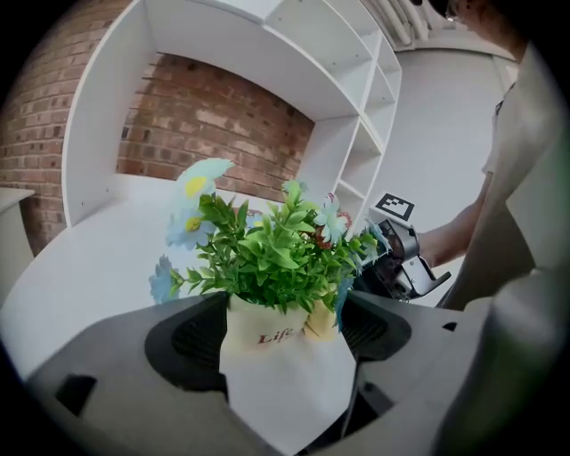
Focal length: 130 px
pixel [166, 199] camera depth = 35.8 cm.
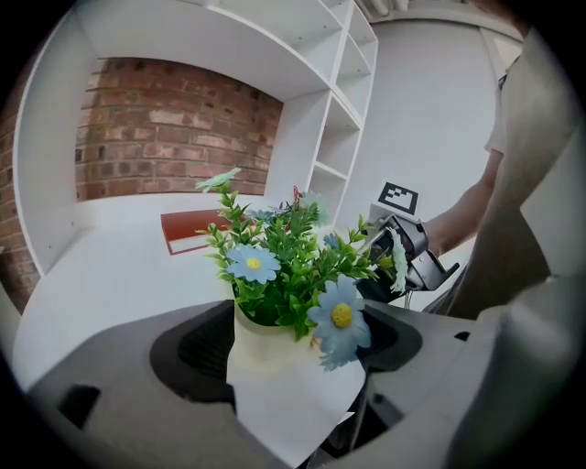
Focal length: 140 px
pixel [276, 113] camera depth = 53.1 cm.
